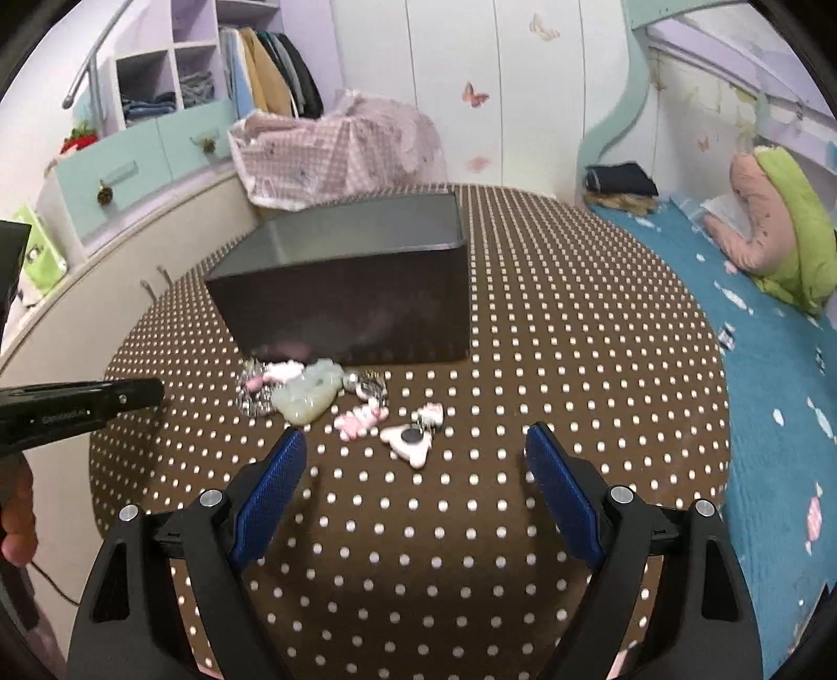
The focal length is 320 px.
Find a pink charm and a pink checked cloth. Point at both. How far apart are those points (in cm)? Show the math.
Pink charm: pixel (355, 423), depth ≈ 14.9 cm
Pink checked cloth: pixel (370, 145), depth ≈ 82.9 cm
Offset in the image plane ≈ 65.2 cm
Depth offset = 82.9 - 14.9 = 68.0 cm
Straight-line distance = sqrt(offset in the image plane^2 + depth offset^2) = sqrt(65.2^2 + 68.0^2) = 94.2 cm
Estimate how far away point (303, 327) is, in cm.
16.7
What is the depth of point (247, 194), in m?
0.941
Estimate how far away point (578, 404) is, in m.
0.145
